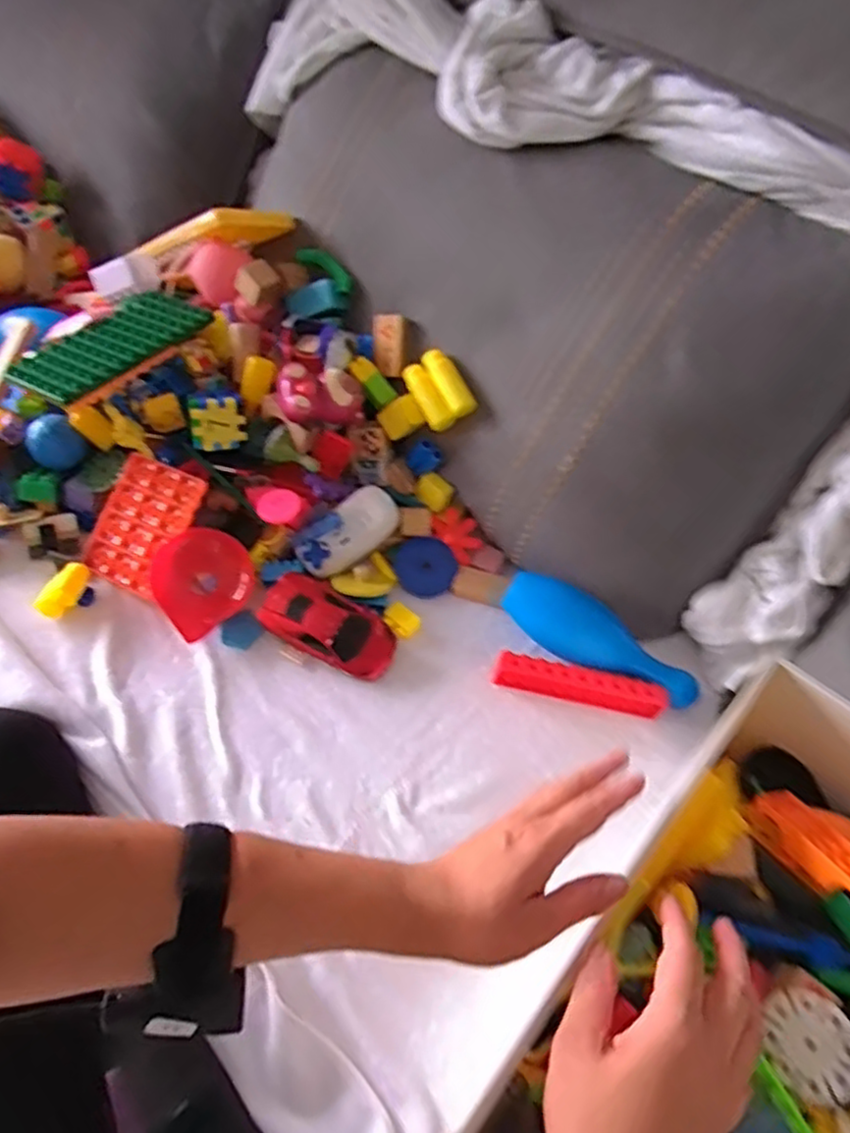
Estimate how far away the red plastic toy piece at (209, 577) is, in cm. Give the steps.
Edges: (159, 608), (245, 547)
Real span: about 10.0 cm
Apparent span = sqrt((245 - 159)^2 + (608 - 547)^2) = 105 px
Focal length: about 700 px
Depth = focal length * real span / apparent span = 700 * 10.0 / 105 = 66.7 cm
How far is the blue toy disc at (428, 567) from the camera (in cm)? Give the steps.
Edges: (391, 565), (459, 565)
Real span: about 7.0 cm
Apparent span = 459 - 391 = 68 px
Depth = focal length * real span / apparent span = 700 * 7.0 / 68 = 72.1 cm
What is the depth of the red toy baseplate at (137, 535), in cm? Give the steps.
Edges: (172, 467), (114, 585)
Real span: about 13.0 cm
Apparent span = sqrt((172 - 114)^2 + (585 - 467)^2) = 131 px
Depth = focal length * real span / apparent span = 700 * 13.0 / 131 = 69.5 cm
